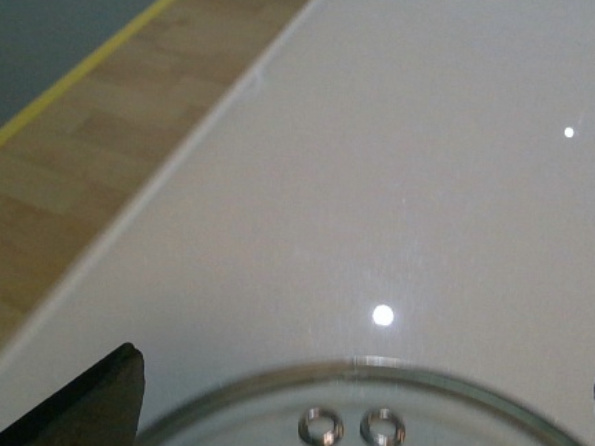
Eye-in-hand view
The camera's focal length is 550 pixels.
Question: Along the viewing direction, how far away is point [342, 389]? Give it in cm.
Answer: 21.9 cm

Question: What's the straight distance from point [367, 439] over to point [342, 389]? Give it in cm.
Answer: 2.3 cm

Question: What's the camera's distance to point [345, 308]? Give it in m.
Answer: 0.252 m

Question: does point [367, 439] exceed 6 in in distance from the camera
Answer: yes

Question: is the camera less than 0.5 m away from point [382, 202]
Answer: yes

